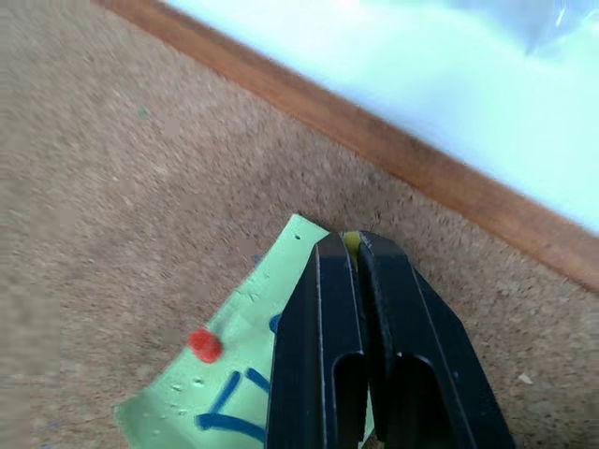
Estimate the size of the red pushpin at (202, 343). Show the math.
Actual span ≈ 1.1 cm
Edge pixels: (192, 333), (218, 358)
Span in the image = sqrt((218 - 192)^2 + (358 - 333)^2) = 36 px
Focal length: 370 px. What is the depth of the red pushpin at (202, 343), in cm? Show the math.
Distance from the camera = focal length * actual span / span in the image = 370 * 1.1 / 36 = 11.3 cm
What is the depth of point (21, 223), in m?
0.126
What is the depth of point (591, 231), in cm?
12.0
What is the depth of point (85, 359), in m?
0.105
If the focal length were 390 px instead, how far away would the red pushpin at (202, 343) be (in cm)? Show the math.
Distance from the camera = focal length * actual span / span in the image = 390 * 1.1 / 36 = 11.9 cm
